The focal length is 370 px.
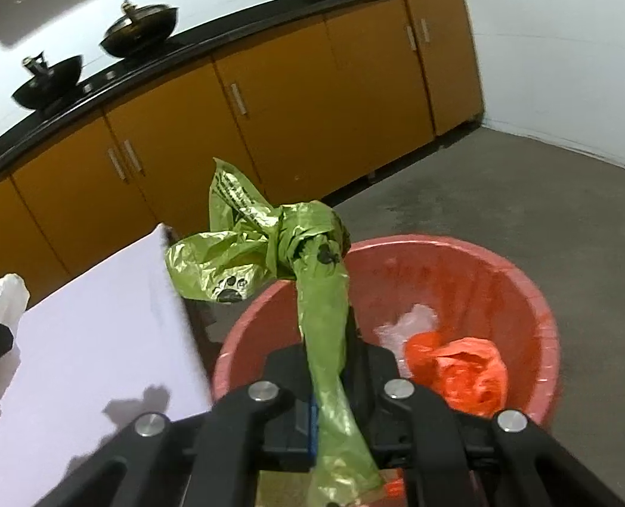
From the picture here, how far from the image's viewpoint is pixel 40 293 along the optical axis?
102.7 centimetres

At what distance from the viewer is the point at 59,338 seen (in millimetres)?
410

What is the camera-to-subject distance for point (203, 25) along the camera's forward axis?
1.36 meters

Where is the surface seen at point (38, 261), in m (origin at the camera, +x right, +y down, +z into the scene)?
(-0.928, 0.045, 0.986)

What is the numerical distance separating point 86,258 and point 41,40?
40.15 inches

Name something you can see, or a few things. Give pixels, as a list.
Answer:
- green bag (296, 270)

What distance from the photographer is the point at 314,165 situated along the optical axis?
130.5 cm

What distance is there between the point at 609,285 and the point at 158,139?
1360 millimetres

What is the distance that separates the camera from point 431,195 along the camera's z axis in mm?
1301

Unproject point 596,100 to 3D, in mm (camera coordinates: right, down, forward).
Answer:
(1074, -564, 988)

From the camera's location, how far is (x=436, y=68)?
132.9 centimetres

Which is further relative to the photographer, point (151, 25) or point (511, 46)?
point (511, 46)

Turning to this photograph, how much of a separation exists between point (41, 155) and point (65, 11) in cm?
80.4

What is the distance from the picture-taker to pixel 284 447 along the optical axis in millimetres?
71

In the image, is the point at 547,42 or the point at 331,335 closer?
the point at 331,335

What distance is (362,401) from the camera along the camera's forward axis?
8.2 centimetres

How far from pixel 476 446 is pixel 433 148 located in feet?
5.53

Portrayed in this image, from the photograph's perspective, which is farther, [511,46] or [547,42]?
[511,46]
